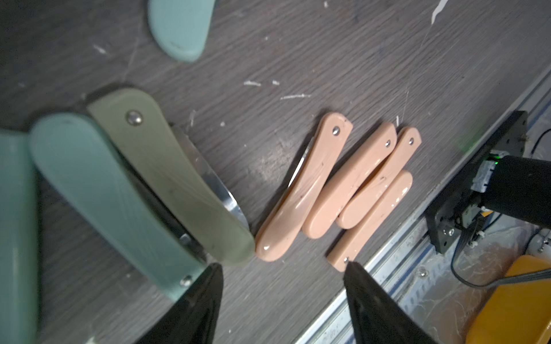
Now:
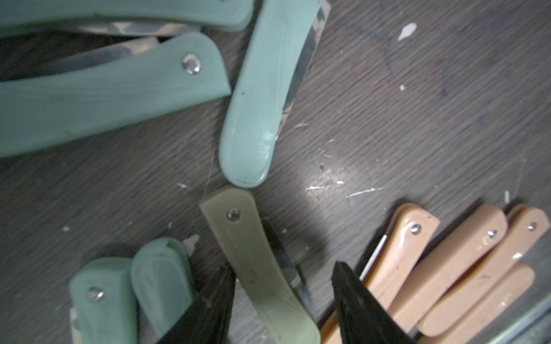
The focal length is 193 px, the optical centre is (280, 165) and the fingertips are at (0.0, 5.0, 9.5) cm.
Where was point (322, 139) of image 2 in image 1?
[258, 34]
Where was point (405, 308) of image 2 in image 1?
[327, 203]
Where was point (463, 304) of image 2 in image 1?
[370, 200]
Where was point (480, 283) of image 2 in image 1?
[380, 183]
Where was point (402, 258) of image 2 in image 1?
[326, 156]
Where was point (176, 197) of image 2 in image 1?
[93, 62]
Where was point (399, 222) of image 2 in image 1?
[323, 124]
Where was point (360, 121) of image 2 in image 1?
[291, 26]
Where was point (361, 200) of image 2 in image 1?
[294, 104]
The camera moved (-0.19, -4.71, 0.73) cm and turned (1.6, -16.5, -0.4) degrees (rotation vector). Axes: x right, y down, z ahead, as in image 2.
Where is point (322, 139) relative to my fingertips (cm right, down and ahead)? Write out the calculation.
Match in image 1: (258, 34)
Lens distortion: small
With the camera's turn undone = (258, 34) rotated by (-1.6, 16.5, 0.4) degrees = (315, 41)
Disparity in y = 41 - 139 = -98 px
Pixels from centre = 41 - 165 = -124 px
Depth = (focal length * move down - pixels from centre * move ahead) / disparity = (193 * (-4.71) - (-124) * 0.73) / (-98) = (-909.03 - (-90.52)) / (-98) = -818.51 / (-98) = 8.4 cm
Right of the camera = (x - centre x) * depth / focal length = (322 - 280) * 8.4 / 193 = 1.8 cm
Down from the camera = (y - centre y) * depth / focal length = (139 - 165) * 8.4 / 193 = -1.1 cm
Offset = (right, down, depth) - fingertips = (1.8, -1.1, 8.4) - (0.0, 5.0, 9.5) = (1.8, -6.1, -1.1) cm
Between the fingers? no
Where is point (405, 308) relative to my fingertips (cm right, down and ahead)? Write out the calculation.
Match in image 1: (327, 203)
Lens distortion: small
With the camera's turn undone = (327, 203) rotated by (-1.6, 16.5, 0.4) degrees = (392, 214)
Disparity in y = 214 - 308 = -94 px
Pixels from centre = 214 - 165 = 49 px
Depth = (focal length * move down - pixels from centre * move ahead) / disparity = (193 * (-4.71) - 49 * 0.73) / (-94) = (-909.03 - 35.77) / (-94) = -944.8 / (-94) = 10.1 cm
Right of the camera: about 6.5 cm
Down from the camera: about 7.1 cm
Offset = (right, down, depth) - fingertips = (6.5, 7.1, 10.1) - (0.0, 5.0, 9.5) = (6.5, 2.1, 0.6) cm
Between the fingers? no
